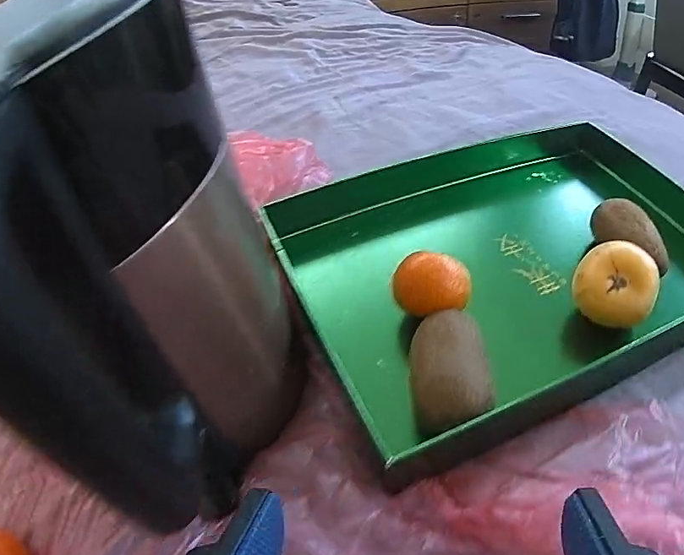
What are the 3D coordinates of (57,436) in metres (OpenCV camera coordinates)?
(-0.071, 0.035, 0.110)

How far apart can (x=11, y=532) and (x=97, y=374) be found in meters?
0.21

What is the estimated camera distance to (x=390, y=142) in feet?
1.53

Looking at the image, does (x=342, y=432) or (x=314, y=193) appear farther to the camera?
(x=314, y=193)

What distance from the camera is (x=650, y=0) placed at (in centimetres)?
144.0

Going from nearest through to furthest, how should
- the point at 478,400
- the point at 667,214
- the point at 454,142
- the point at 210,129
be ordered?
the point at 210,129 < the point at 478,400 < the point at 667,214 < the point at 454,142

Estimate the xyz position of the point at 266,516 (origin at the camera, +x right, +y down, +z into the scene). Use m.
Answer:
(-0.018, 0.052, 0.107)

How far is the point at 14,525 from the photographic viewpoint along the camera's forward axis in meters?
0.24

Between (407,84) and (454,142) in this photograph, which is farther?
(407,84)

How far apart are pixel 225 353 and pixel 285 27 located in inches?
32.42

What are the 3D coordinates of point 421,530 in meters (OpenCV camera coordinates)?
(0.033, 0.108, 0.203)

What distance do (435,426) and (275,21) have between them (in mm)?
969

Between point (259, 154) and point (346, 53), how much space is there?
1.322 ft

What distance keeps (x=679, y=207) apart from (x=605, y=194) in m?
0.06

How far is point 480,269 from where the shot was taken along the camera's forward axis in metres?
0.33

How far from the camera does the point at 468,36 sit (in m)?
0.77

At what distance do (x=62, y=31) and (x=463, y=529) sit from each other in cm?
23.4

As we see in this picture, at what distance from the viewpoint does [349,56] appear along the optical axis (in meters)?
0.70

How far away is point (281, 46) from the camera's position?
761 mm

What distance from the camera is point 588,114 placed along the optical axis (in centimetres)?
49.0

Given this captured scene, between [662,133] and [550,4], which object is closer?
[662,133]

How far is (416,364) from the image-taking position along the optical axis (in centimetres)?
25.1

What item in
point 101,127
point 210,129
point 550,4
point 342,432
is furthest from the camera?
point 550,4
